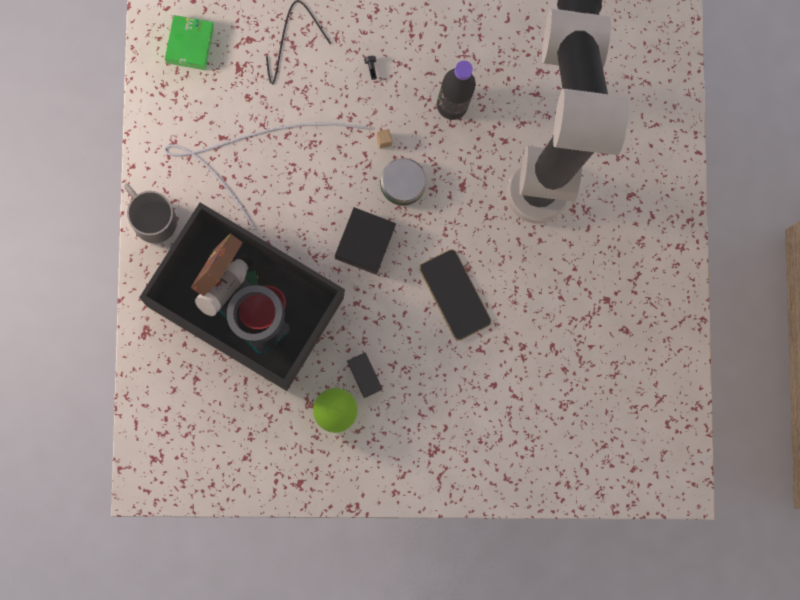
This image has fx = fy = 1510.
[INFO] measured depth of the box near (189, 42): 2.8 meters
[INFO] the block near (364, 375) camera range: 2.7 meters
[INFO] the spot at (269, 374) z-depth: 2.6 meters
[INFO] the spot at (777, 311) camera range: 3.5 meters
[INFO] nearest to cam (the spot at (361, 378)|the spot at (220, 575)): the spot at (361, 378)
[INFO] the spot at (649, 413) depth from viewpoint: 2.8 meters
